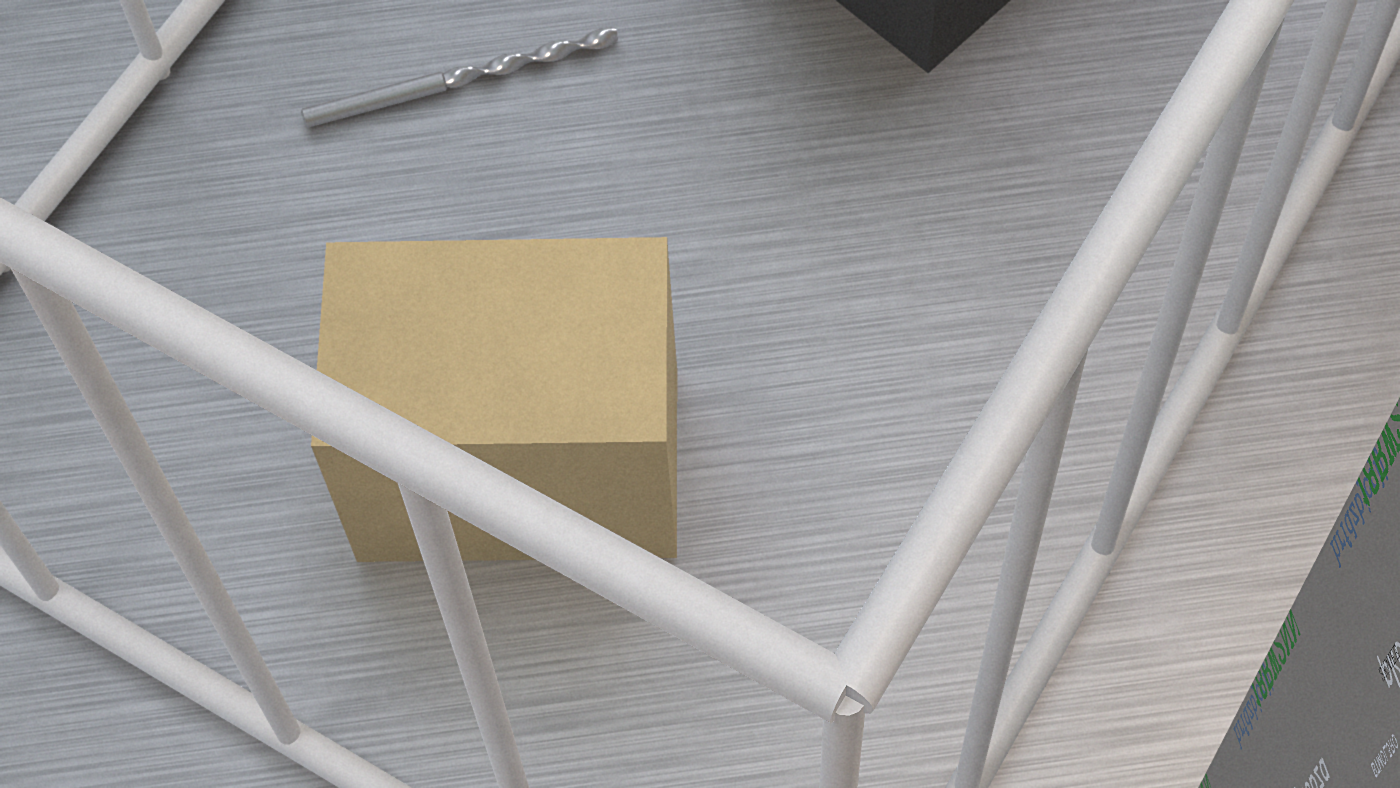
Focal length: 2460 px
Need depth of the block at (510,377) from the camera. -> 36.1 centimeters
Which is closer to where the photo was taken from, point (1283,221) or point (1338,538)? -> point (1338,538)
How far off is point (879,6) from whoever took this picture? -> 43.1 centimeters
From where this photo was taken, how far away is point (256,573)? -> 39.5 centimeters
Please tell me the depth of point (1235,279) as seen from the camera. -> 38.8 centimeters
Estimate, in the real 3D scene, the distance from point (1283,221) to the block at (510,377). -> 13.8 centimeters
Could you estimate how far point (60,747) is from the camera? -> 38.3 centimeters
